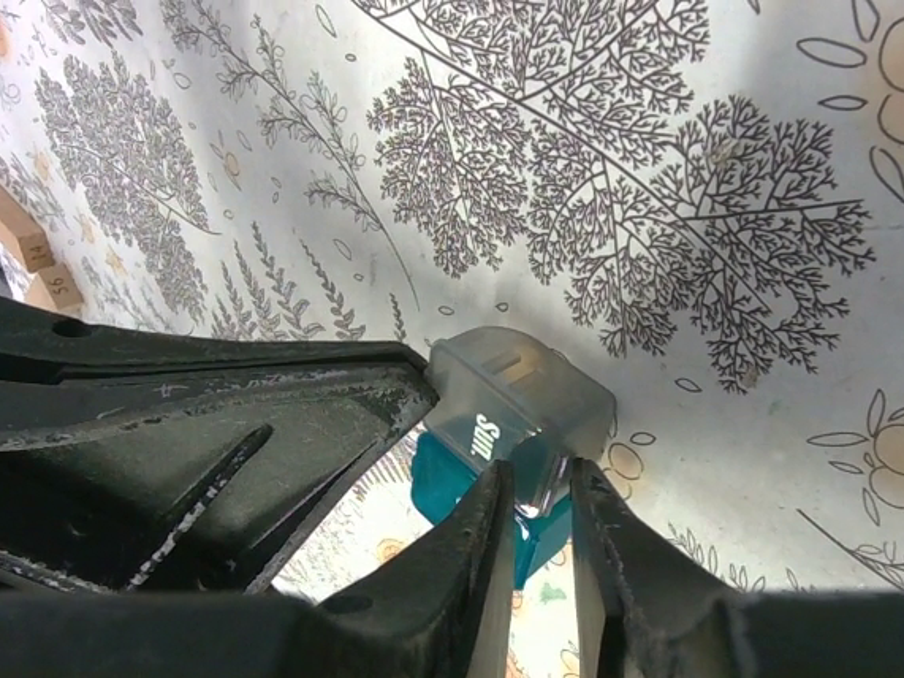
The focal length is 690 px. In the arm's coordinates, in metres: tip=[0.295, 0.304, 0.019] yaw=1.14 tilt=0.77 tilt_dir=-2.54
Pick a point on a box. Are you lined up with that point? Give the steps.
Box: pixel (2, 214)
Spot straight below the gripper: (592, 438)
Offset right in the image ~ -0.427 m
Offset up in the image ~ -0.015 m, after correcting for the viewing angle (in raw pixels, the point is above the landing spot)
Image right, in the arm's axes = (cos(yaw), sin(yaw)) = (cos(1.14), sin(1.14)) = (0.418, 0.909)
Image up, in the arm's axes = (-sin(yaw), cos(yaw)) = (-0.909, 0.418)
Move = offset right * image right + offset up * image up = -0.427 * (0.418, 0.909) + (-0.015) * (-0.909, 0.418) = (-0.165, -0.394) m
Target = tip + move = (0.295, 0.304) + (-0.165, -0.394) = (0.130, -0.090) m
Length of the move = sqrt((-0.165)**2 + (-0.394)**2) = 0.427 m
Lined up (within 0.02 m)? 0.427 >= 0.02, so no
